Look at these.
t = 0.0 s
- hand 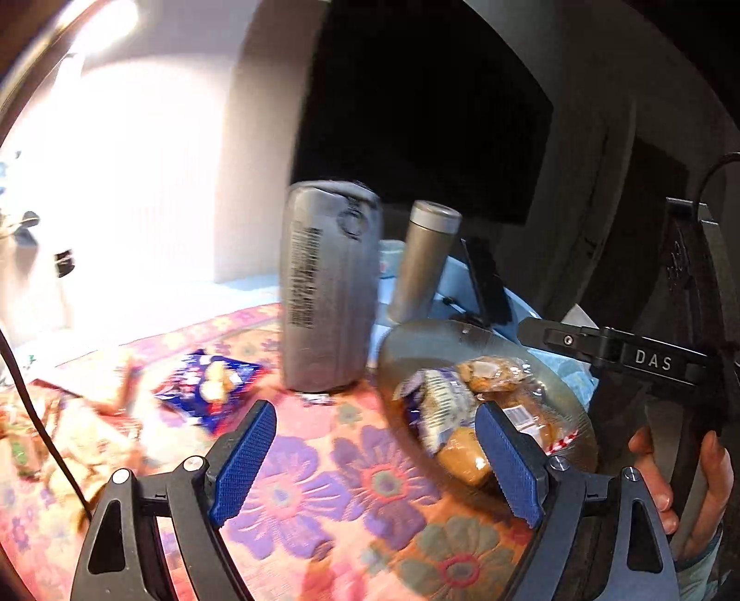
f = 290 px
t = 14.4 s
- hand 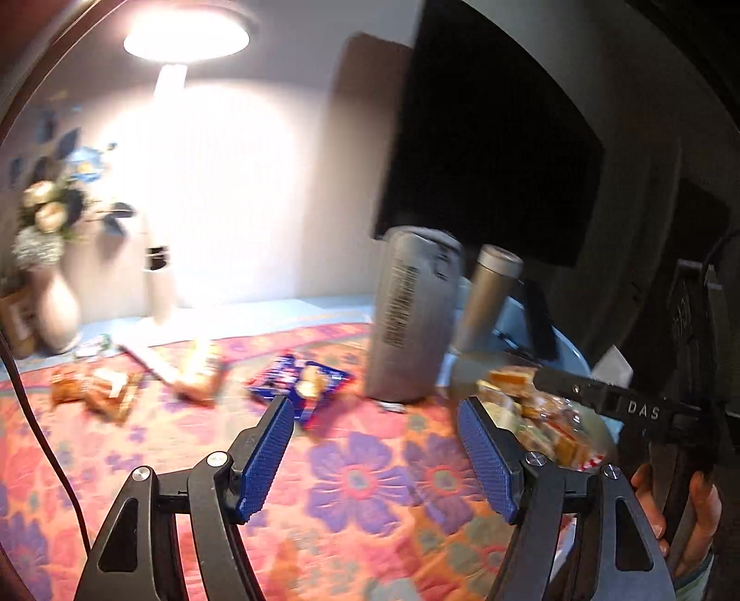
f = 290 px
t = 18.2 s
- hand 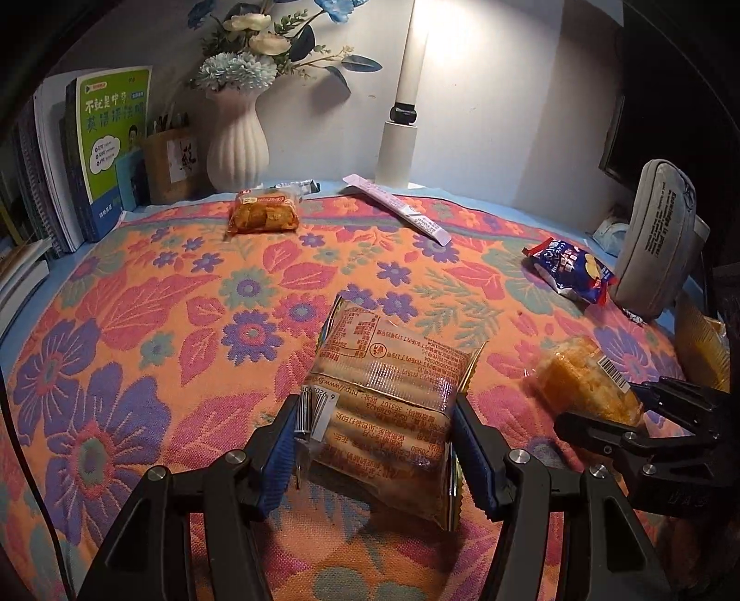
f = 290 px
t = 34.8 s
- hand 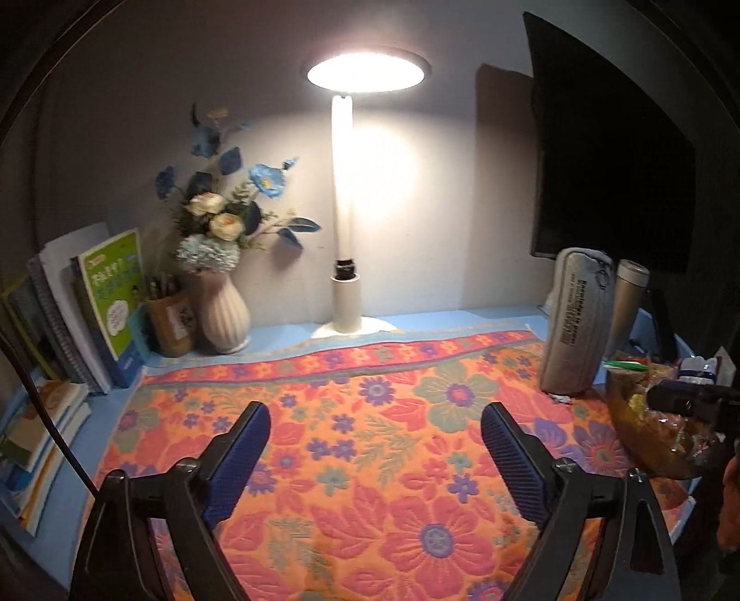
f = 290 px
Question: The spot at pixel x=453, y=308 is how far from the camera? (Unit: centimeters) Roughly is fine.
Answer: 62 centimetres.

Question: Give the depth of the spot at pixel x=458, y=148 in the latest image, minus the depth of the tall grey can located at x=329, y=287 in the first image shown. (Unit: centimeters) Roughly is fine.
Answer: 21 centimetres.

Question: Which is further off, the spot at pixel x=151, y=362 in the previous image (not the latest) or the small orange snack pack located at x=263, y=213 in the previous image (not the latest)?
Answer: The small orange snack pack located at x=263, y=213 in the previous image (not the latest).

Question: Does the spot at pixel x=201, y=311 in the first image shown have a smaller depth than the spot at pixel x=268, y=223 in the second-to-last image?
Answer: No.

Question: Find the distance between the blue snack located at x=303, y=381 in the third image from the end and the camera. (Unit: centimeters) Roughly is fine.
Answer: 31 centimetres.

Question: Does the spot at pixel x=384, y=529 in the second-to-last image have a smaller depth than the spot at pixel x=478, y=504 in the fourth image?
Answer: Yes.

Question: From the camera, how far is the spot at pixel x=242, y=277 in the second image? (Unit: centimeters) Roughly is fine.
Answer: 49 centimetres.

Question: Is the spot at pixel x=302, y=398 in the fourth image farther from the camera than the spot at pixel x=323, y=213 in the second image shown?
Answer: No.

